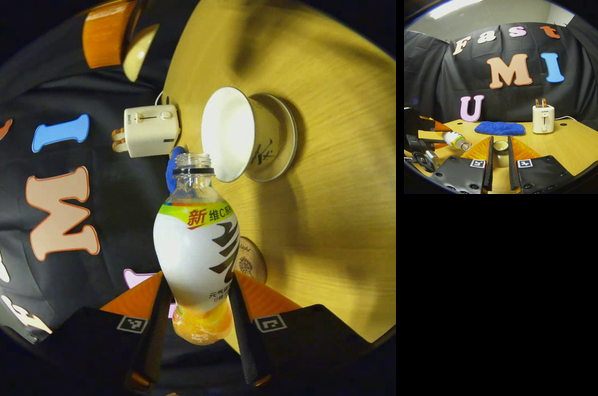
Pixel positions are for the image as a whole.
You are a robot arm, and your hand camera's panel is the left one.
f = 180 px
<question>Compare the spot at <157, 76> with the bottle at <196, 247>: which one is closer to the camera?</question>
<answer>bottle at <196, 247></answer>
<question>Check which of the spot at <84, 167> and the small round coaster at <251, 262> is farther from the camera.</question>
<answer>spot at <84, 167></answer>
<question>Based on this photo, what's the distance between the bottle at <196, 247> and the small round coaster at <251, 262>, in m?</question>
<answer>0.154</answer>
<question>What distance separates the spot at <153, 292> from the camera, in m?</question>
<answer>0.097</answer>
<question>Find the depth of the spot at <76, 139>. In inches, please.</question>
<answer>22.3</answer>
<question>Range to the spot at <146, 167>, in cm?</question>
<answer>65.6</answer>
